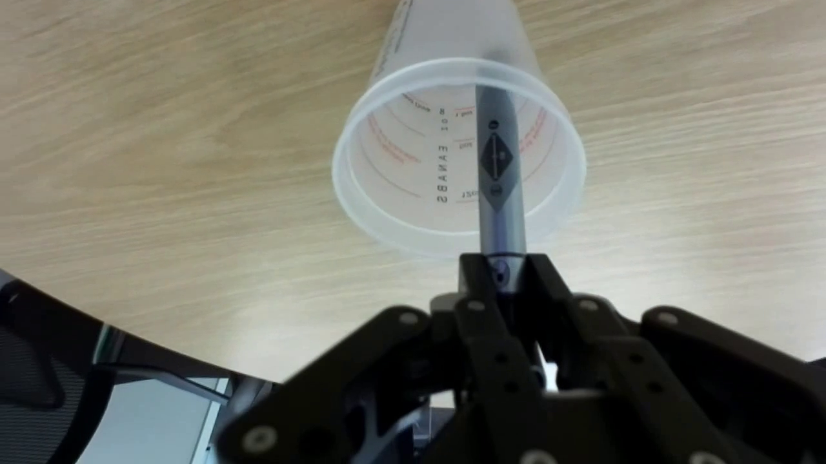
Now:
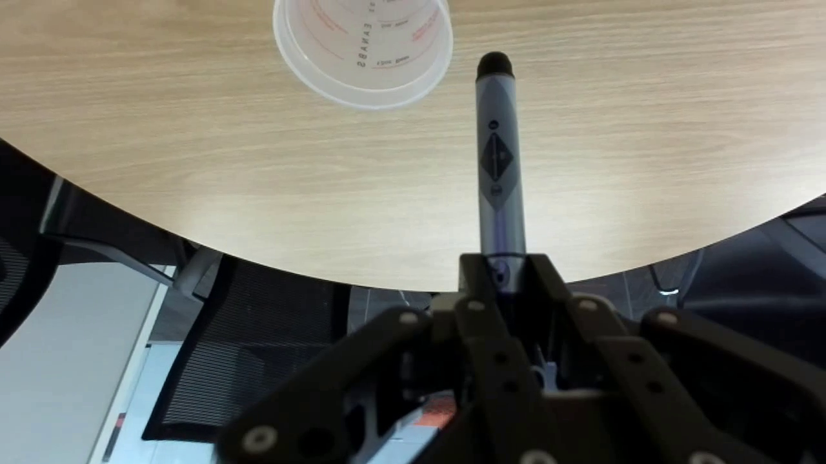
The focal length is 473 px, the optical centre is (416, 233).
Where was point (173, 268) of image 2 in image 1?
[225, 382]
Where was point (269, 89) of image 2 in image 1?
[321, 218]
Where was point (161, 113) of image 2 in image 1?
[204, 252]
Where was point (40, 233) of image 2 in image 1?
[93, 364]
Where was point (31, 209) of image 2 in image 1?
[86, 335]
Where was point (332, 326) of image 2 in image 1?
hidden
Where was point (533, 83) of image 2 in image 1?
[641, 181]
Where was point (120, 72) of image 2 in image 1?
[158, 217]
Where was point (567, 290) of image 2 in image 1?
on the gripper
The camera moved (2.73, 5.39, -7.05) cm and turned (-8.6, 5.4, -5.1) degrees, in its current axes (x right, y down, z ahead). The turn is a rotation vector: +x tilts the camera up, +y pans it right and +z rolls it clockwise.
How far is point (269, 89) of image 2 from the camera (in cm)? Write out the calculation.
In image 1: (321, 218)
Lens distortion: small
With the camera's turn undone = (321, 218) rotated by (8.6, -5.4, 5.1) degrees = (276, 134)
Parallax in y = 134 - 89 = 45 px
Pixels from centre = 134 - 233 = -99 px
Depth = (focal length × move down - pixels from centre × move ahead) / parallax = (473 × 5.39 - (-99) × (-7.05)) / 45 = (2549.47 - 697.95) / 45 = 1851.52 / 45 = 41.1 cm
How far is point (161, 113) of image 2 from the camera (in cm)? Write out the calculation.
In image 1: (204, 252)
Lens distortion: small
With the camera's turn undone = (204, 252) rotated by (8.6, -5.4, 5.1) degrees = (148, 158)
Parallax in y = 158 - 113 = 45 px
Pixels from centre = 158 - 233 = -75 px
Depth = (focal length × move down - pixels from centre × move ahead) / parallax = (473 × 5.39 - (-75) × (-7.05)) / 45 = (2549.47 - 528.75) / 45 = 2020.72 / 45 = 44.9 cm
